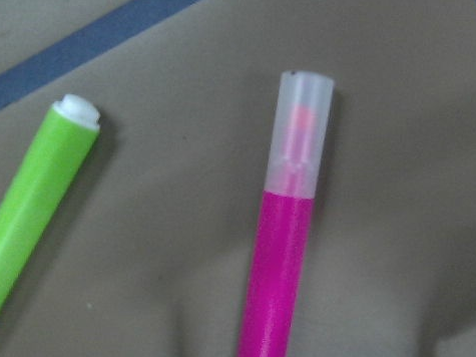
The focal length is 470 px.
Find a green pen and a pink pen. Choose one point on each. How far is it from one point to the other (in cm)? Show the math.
Green pen: pixel (17, 235), depth ≈ 14.5 cm
Pink pen: pixel (279, 305), depth ≈ 14.1 cm
Difference across the image ≈ 8.4 cm
Depth difference = 14.5 − 14.1 = 0.4 cm
Total distance = √(difference across the image² + depth difference²) = √(8.4² + 0.4²) = 8.4 cm
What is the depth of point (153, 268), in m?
0.155
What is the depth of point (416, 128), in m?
0.141
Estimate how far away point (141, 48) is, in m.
0.147
